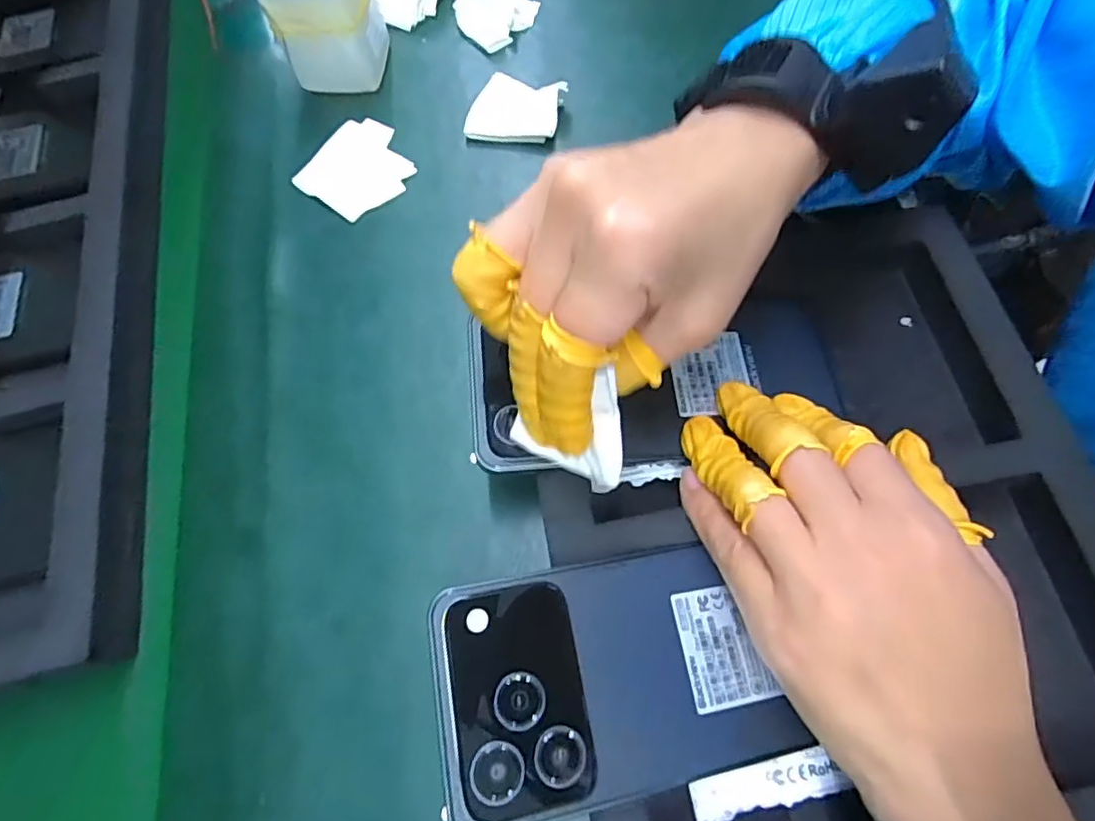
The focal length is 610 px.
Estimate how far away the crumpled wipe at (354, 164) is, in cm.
36.5
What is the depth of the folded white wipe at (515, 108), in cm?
37.5
